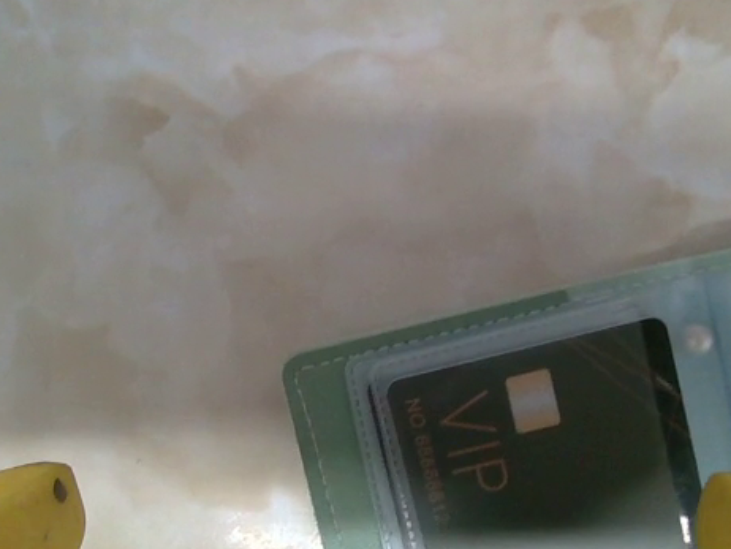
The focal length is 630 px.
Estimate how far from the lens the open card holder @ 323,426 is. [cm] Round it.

13

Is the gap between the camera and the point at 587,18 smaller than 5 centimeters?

No

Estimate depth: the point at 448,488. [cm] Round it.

12

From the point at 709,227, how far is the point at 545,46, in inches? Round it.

2

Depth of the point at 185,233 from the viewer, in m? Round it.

0.13

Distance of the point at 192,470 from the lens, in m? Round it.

0.13

